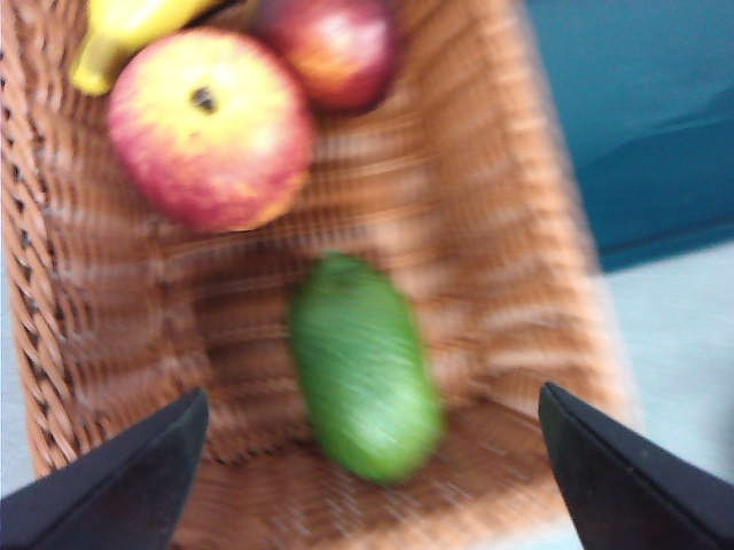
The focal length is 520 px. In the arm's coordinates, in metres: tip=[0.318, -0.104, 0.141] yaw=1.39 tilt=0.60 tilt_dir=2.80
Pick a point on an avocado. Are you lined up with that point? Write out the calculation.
Avocado: at (364, 366)
Spot straight below the gripper: (360, 399)
Offset right in the picture ≈ 0.001 m
Offset up in the picture ≈ 0.011 m
Picture right, in the arm's axes = (cos(yaw), sin(yaw)) = (cos(1.39), sin(1.39)) = (0.180, 0.984)
Picture up, in the arm's axes = (-sin(yaw), cos(yaw)) = (-0.984, 0.180)
Move = offset right * picture right + offset up * picture up = 0.001 * (0.180, 0.984) + 0.011 * (-0.984, 0.180) = (-0.011, 0.003) m
Goal = tip + move = (0.318, -0.104) + (-0.011, 0.003) = (0.307, -0.101) m
Length of the move = sqrt((-0.011)^2 + 0.003^2) = 0.011 m
Lined up (within 0.02 m)? 0.011 < 0.02, so yes
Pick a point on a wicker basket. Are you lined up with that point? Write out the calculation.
Wicker basket: at (483, 228)
Spot straight below the gripper: (360, 399)
Offset right in the picture ≈ 0.057 m
Offset up in the picture ≈ 0.072 m
Picture right, in the arm's axes = (cos(yaw), sin(yaw)) = (cos(1.39), sin(1.39)) = (0.180, 0.984)
Picture up, in the arm's axes = (-sin(yaw), cos(yaw)) = (-0.984, 0.180)
Move = offset right * picture right + offset up * picture up = 0.057 * (0.180, 0.984) + 0.072 * (-0.984, 0.180) = (-0.061, 0.069) m
Goal = tip + move = (0.318, -0.104) + (-0.061, 0.069) = (0.257, -0.035) m
Length of the move = sqrt((-0.061)^2 + 0.069^2) = 0.092 m
Lined up (within 0.02 m)? 0.092 >= 0.02, so no
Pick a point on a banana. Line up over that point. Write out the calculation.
Banana: at (119, 34)
Spot straight below the gripper: (360, 399)
Offset right in the picture ≈ -0.092 m
Offset up in the picture ≈ 0.138 m
Picture right, in the arm's axes = (cos(yaw), sin(yaw)) = (cos(1.39), sin(1.39)) = (0.180, 0.984)
Picture up, in the arm's axes = (-sin(yaw), cos(yaw)) = (-0.984, 0.180)
Move = offset right * picture right + offset up * picture up = -0.092 * (0.180, 0.984) + 0.138 * (-0.984, 0.180) = (-0.152, -0.066) m
Goal = tip + move = (0.318, -0.104) + (-0.152, -0.066) = (0.166, -0.170) m
Length of the move = sqrt((-0.152)^2 + (-0.066)^2) = 0.166 m
Lined up already (within 0.02 m)? 0.166 >= 0.02, so no
